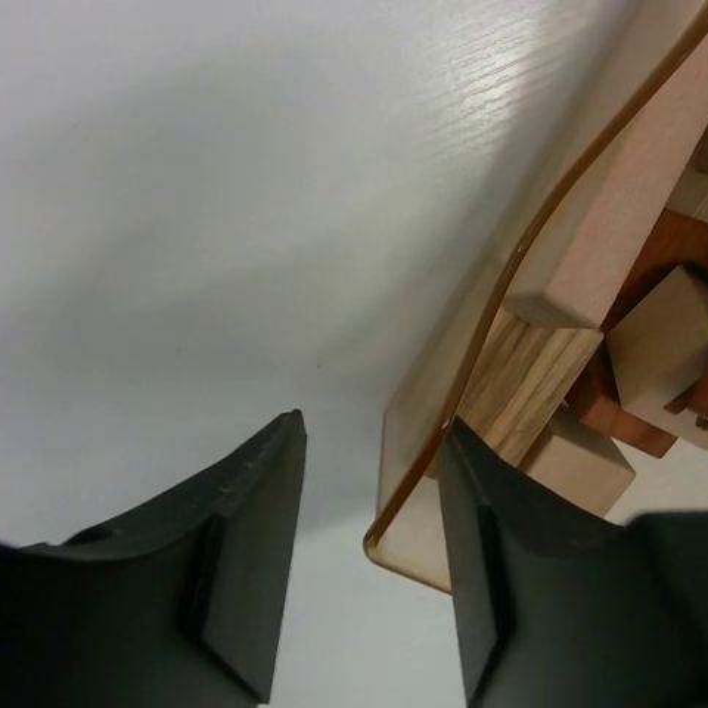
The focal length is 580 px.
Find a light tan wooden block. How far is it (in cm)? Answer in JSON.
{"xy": [661, 345], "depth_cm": 14.0}
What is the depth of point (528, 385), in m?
0.15
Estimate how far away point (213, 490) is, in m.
0.09
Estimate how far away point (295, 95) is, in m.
0.15
